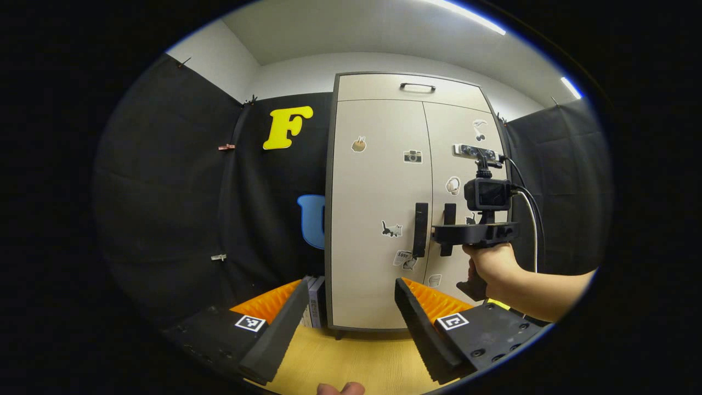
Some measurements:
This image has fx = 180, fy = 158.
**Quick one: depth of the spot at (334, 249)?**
44.4 cm.

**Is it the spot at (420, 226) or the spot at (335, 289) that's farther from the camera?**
The spot at (335, 289).

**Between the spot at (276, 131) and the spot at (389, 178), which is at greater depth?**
The spot at (276, 131).

